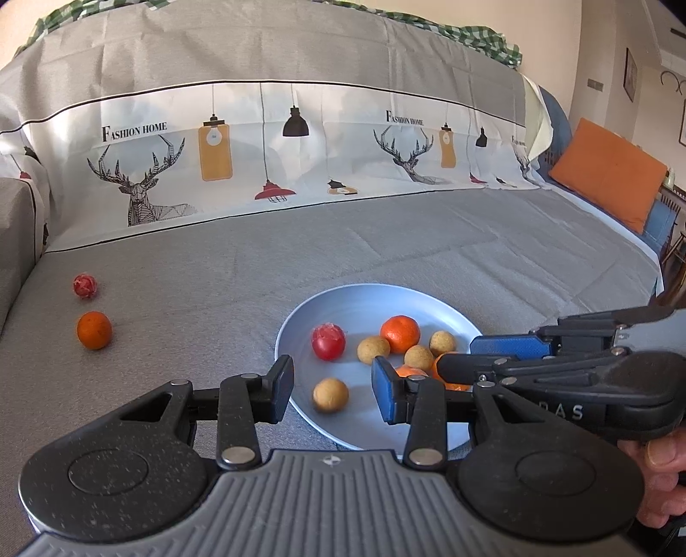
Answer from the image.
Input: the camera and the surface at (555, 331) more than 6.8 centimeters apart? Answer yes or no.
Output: yes
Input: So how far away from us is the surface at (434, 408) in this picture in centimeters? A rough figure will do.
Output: 8
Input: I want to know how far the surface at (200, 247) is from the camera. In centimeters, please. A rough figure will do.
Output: 42
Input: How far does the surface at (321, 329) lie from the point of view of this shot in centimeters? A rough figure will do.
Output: 28
